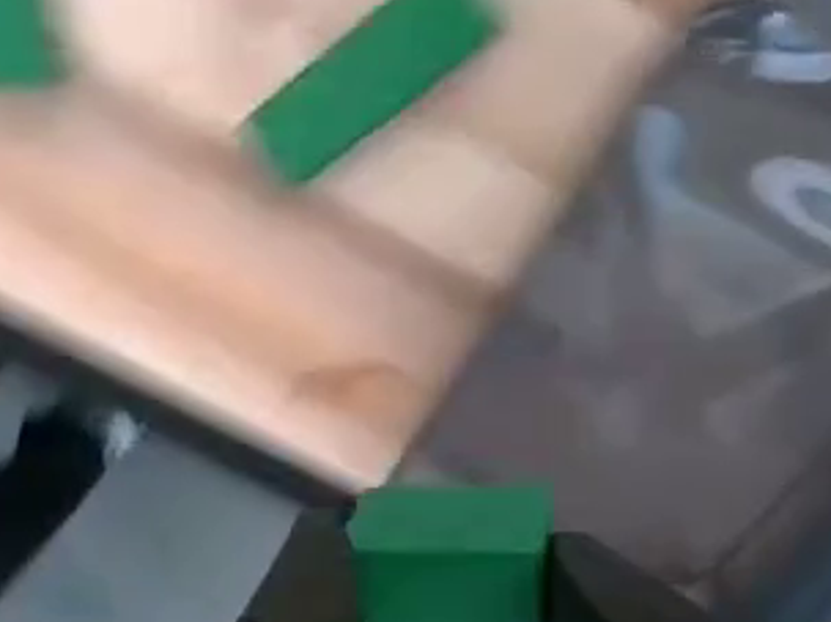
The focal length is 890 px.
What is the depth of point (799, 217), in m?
0.25
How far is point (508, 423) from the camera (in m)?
0.30
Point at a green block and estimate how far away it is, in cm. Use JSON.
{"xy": [431, 26], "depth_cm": 23.1}
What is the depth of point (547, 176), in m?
0.26
